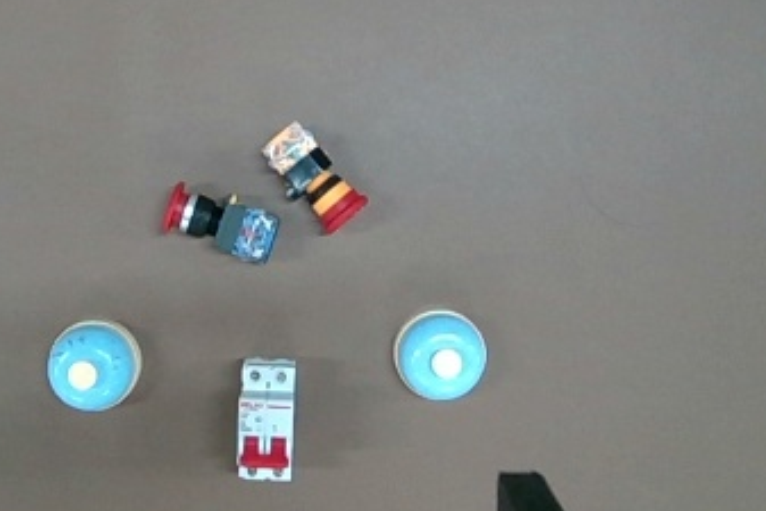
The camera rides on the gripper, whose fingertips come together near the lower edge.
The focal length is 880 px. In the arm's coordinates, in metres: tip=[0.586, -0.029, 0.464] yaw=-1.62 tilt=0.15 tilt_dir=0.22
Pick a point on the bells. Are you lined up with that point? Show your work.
Bells: pixel (92, 366)
Spot straight below the gripper: (302, 275)
Error right in the image ≈ -0.141 m
Error up in the image ≈ -0.056 m
Image right, in the arm's axes = (cos(yaw), sin(yaw)) = (cos(-1.62), sin(-1.62)) = (-0.049, -0.999)
Image up, in the arm's axes = (-sin(yaw), cos(yaw)) = (0.999, -0.049)
Move = error right × image right + error up × image up = -0.141 × (-0.049, -0.999) + (-0.056) × (0.999, -0.049) = (-0.049, 0.144) m
Target = tip + move = (0.586, -0.029) + (-0.049, 0.144) = (0.537, 0.115) m
Length of the move = √((-0.049)² + 0.144²) = 0.152 m
Lined up (within 0.02 m)? 0.152 ≥ 0.02, so no
